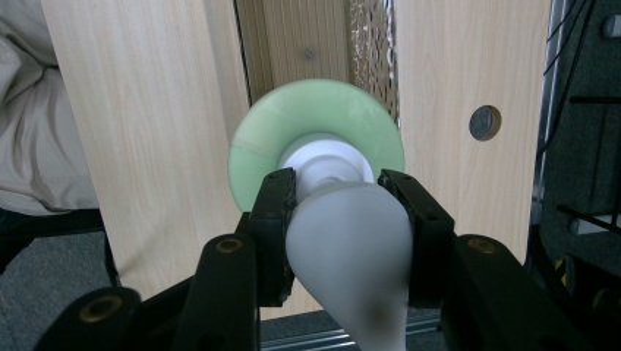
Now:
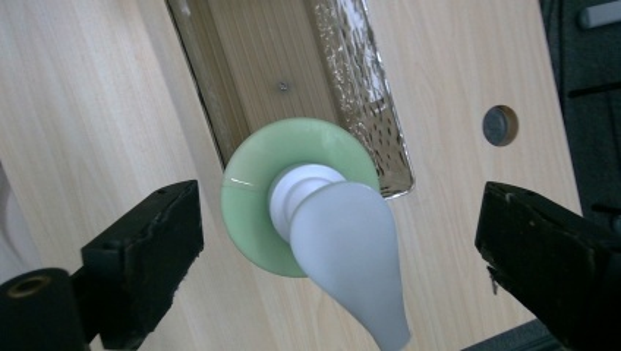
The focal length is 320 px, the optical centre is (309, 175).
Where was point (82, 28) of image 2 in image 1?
out of view
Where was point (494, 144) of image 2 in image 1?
[476, 137]
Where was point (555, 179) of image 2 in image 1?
[518, 177]
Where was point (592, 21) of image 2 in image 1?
[615, 30]
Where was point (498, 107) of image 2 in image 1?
[488, 106]
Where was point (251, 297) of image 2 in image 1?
hidden
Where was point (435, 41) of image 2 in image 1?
[449, 38]
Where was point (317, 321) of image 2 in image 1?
hidden
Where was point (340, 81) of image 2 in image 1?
[359, 55]
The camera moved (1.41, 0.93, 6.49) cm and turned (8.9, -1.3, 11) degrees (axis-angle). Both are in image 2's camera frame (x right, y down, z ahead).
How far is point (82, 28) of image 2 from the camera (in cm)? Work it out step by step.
Match in image 1: out of view, so can't triangulate
Depth by eye ≈ 30.1 cm
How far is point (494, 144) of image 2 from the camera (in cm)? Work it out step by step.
Match in image 1: (476, 137)
Lens distortion: small
Without the rotation = (476, 137) rotated by (-8.9, 1.3, -11) degrees = (477, 155)
Shift in x = 477 − 494 = -17 px
Pixels from centre = 477 − 309 = 168 px
Depth = (focal length × move right − pixels from centre × move ahead) / shift = (320 × 1.41 − 168 × 6.49) / (-17) = (451.2 − 1090.32) / (-17) = -639.12 / (-17) = 37.6 cm
